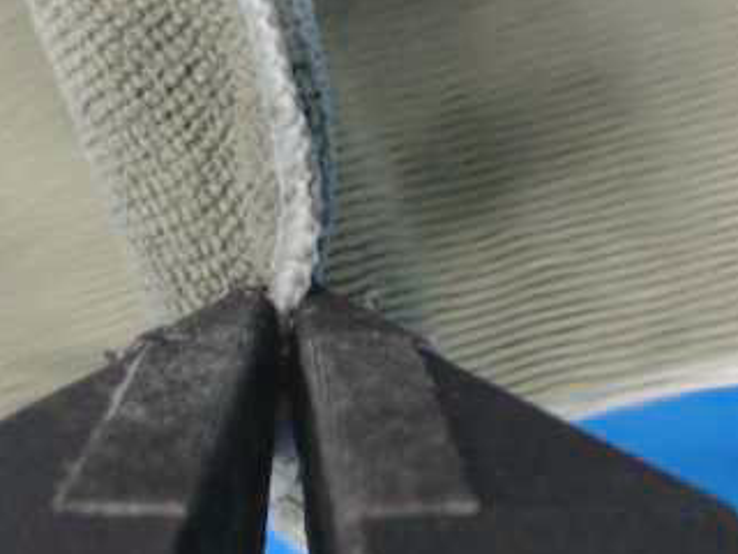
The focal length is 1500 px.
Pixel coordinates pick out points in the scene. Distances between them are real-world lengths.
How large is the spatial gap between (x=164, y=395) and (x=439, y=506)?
0.030 metres

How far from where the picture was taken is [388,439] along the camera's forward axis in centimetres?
10.3

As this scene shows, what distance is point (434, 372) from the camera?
0.401ft

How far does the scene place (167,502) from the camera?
9.0 centimetres

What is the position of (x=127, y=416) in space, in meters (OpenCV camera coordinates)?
(-0.017, 0.010, 0.106)

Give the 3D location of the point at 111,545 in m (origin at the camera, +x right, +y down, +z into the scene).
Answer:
(-0.014, 0.015, 0.082)

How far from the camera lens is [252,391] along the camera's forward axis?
11.8 cm

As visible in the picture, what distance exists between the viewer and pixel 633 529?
8.5cm

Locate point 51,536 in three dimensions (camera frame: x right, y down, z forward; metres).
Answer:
(-0.018, 0.014, 0.083)

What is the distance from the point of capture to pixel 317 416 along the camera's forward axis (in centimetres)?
11.3

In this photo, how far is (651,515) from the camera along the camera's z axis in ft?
0.288

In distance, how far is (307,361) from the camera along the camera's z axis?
126mm

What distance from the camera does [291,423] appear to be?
0.143 meters
